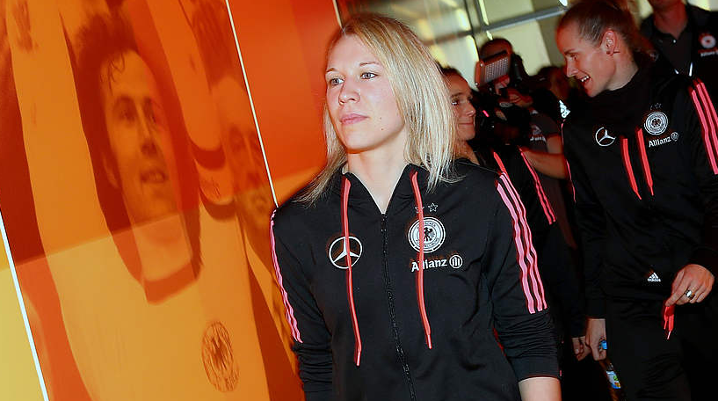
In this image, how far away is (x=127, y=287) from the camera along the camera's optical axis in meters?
1.93

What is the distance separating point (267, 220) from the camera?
2.90m

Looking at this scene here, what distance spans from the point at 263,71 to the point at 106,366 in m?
1.53

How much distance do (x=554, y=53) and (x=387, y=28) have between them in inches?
483

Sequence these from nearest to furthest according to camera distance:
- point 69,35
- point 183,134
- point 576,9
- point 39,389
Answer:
point 39,389
point 69,35
point 183,134
point 576,9

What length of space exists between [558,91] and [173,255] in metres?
4.21

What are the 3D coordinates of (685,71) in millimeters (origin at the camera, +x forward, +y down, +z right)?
(4759, -671, 1700)

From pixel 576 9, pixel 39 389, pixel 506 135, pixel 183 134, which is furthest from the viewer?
pixel 506 135

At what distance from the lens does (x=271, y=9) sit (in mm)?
3352

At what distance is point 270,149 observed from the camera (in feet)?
9.94

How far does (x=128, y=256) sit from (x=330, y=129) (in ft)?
1.67

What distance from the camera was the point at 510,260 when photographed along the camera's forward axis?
1.79m

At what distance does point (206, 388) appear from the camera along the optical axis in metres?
2.17

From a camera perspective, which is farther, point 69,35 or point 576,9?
point 576,9

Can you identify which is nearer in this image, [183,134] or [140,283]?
[140,283]

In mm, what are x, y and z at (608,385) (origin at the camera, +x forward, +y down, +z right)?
(5509, 1122, 1513)

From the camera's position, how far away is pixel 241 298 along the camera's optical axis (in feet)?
8.27

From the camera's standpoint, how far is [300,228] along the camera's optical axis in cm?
186

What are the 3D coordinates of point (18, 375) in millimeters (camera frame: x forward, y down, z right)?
(1489, 282, -550)

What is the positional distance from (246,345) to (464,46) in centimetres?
892

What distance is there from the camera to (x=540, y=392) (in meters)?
1.78

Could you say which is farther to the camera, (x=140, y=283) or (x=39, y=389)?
(x=140, y=283)

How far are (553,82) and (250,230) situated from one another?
3540 millimetres
